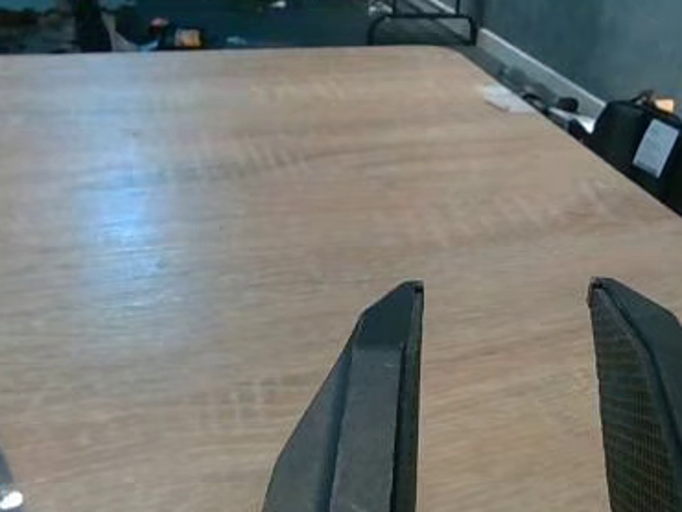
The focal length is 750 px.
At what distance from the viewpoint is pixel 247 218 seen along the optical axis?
14.68 inches

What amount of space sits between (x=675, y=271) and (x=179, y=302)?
22.7 centimetres

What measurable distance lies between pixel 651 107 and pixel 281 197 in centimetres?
120.1

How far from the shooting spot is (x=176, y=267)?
1.087ft

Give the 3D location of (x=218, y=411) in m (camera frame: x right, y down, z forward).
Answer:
(-0.040, 0.051, 0.256)

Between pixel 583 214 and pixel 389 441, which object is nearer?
pixel 389 441

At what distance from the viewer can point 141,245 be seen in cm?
34.6

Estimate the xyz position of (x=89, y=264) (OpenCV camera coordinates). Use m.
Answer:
(-0.106, 0.003, 0.332)

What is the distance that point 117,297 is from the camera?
12.27 inches

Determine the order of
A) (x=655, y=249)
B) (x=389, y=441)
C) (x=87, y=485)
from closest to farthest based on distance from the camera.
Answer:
1. (x=389, y=441)
2. (x=87, y=485)
3. (x=655, y=249)

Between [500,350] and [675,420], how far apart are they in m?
0.218

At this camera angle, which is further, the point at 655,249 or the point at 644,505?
the point at 655,249

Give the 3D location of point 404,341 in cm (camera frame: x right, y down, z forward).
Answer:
(0.7, 1.0, 8.6)

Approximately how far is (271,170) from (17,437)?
0.693 feet

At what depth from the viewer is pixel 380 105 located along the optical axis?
0.518m

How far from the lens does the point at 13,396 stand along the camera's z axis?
10.26 inches

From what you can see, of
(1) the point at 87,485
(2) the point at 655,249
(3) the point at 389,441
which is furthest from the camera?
(2) the point at 655,249

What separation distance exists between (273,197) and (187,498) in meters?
0.193

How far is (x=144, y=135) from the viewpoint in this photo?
1.495ft

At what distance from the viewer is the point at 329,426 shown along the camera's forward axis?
0.076m

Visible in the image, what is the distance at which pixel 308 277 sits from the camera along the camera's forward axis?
0.329 meters

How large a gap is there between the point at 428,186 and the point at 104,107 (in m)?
0.224

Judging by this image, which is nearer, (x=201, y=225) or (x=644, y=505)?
(x=644, y=505)
